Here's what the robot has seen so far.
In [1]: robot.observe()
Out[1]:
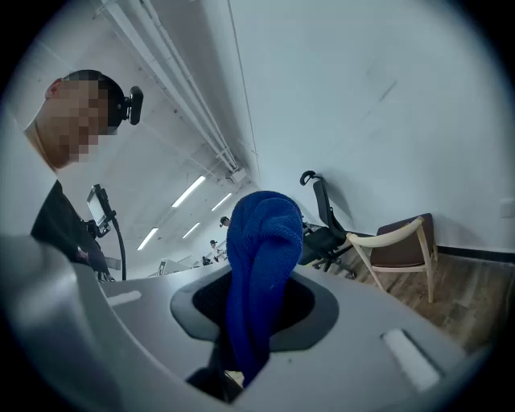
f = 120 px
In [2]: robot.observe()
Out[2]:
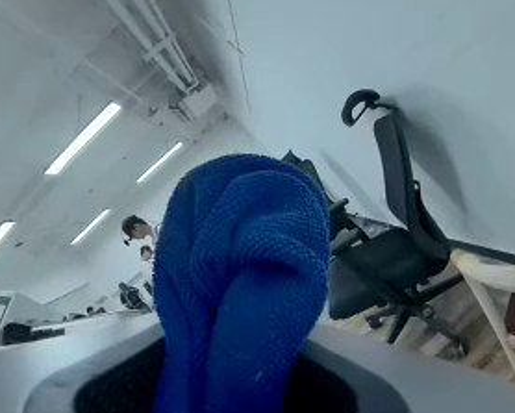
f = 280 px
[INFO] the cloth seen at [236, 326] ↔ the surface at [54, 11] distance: 330.1 cm
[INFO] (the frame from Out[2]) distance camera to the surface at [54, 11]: 192.6 cm
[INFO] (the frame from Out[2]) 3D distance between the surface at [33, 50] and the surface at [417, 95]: 330.8 cm
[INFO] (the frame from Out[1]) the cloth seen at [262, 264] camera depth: 7.0 cm
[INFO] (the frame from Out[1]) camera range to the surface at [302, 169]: 155.3 cm
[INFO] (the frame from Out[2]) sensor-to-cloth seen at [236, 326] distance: 7.4 cm
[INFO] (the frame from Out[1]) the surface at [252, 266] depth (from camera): 7.4 cm
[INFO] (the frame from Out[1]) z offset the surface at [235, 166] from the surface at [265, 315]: 394.2 cm
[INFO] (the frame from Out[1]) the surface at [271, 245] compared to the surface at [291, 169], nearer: the surface at [271, 245]
